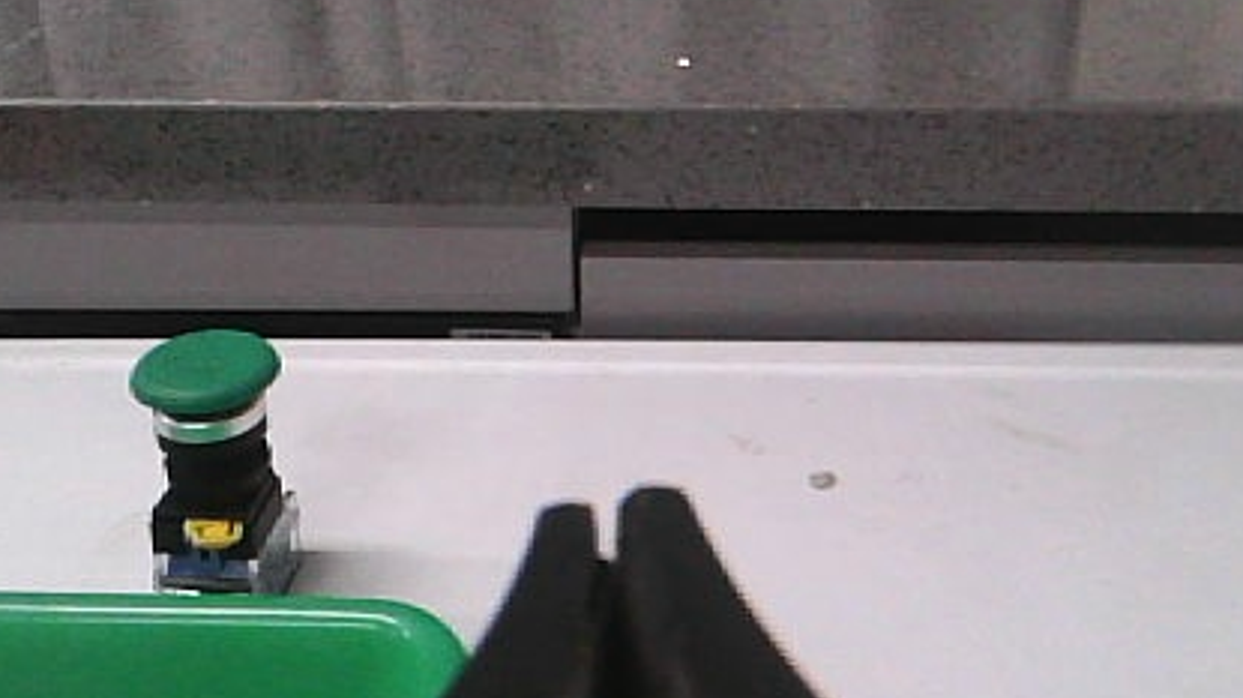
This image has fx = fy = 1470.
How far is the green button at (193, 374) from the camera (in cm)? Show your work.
True span: about 3.7 cm
Opposite edges: (133, 374), (277, 374)
Apparent span = 277 - 133 = 144 px
Distance = focal length * true span / apparent span = 1470 * 3.7 / 144 = 37.8 cm
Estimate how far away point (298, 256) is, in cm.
55.9
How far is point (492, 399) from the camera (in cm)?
52.0
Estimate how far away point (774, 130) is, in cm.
51.5
